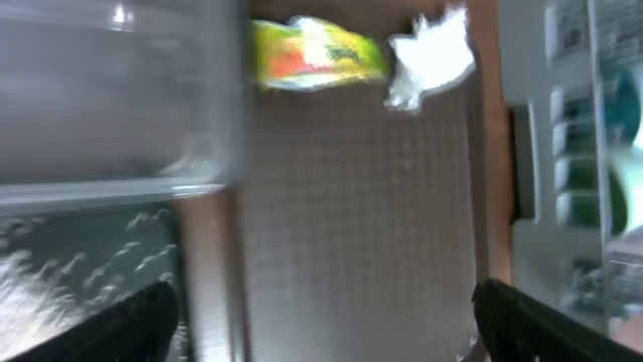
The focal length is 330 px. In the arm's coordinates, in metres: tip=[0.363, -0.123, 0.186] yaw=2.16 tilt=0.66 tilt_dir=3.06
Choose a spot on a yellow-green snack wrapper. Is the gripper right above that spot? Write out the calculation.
Yellow-green snack wrapper: at (313, 55)
Spot straight below the gripper: (220, 230)
Gap right in the image ≈ 0.073 m
Gap up in the image ≈ 0.154 m
Image right, in the arm's axes = (cos(yaw), sin(yaw)) = (cos(2.16), sin(2.16)) = (-0.556, 0.831)
Image up, in the arm's axes = (-sin(yaw), cos(yaw)) = (-0.831, -0.556)
Move = gap right × image right + gap up × image up = 0.073 × (-0.556, 0.831) + 0.154 × (-0.831, -0.556) = (-0.169, -0.025) m
New position = tip + move = (0.363, -0.123) + (-0.169, -0.025) = (0.194, -0.148) m
Distance to move = √((-0.169)² + (-0.025)²) = 0.171 m
Lined up (within 0.02 m)? 0.171 ≥ 0.02, so no
